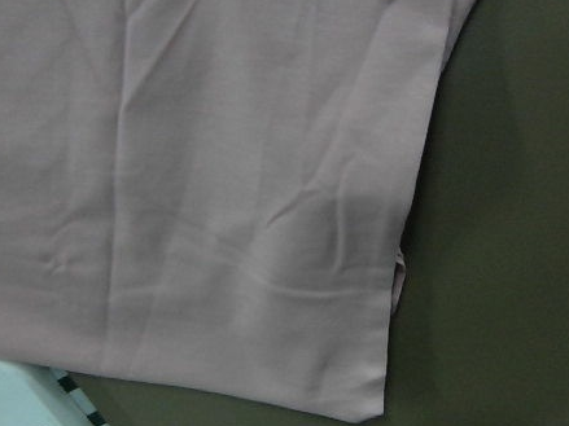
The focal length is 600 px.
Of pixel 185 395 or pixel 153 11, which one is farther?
pixel 185 395

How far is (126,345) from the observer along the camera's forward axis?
0.264m

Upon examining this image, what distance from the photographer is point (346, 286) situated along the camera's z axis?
243 mm

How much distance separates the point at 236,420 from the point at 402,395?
0.244ft

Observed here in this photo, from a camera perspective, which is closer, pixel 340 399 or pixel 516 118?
pixel 516 118

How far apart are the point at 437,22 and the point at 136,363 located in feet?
0.608

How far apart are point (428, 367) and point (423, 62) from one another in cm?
12.5

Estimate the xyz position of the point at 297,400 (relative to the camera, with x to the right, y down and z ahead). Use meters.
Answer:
(0.006, 0.080, 0.255)

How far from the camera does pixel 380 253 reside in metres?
0.236

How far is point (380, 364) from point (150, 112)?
0.138 metres

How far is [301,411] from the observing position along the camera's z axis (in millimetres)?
264

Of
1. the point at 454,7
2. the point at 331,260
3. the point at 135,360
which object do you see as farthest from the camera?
the point at 135,360

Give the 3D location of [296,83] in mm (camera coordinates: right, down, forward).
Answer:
(5, -49, 227)

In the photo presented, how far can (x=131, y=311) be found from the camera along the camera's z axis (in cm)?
26.1

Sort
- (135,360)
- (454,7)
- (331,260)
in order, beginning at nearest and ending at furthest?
(454,7)
(331,260)
(135,360)

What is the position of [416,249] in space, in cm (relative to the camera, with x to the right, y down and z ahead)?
(5.3, 1.5, 23.8)

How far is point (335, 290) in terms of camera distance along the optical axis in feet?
0.799

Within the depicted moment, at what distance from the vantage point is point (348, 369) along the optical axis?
0.824 feet

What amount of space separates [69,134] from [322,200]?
10.3 cm

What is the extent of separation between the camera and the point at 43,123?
0.242 metres

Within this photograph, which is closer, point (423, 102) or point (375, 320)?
point (423, 102)

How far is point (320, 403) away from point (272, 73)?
0.454 feet

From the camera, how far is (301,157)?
231 mm
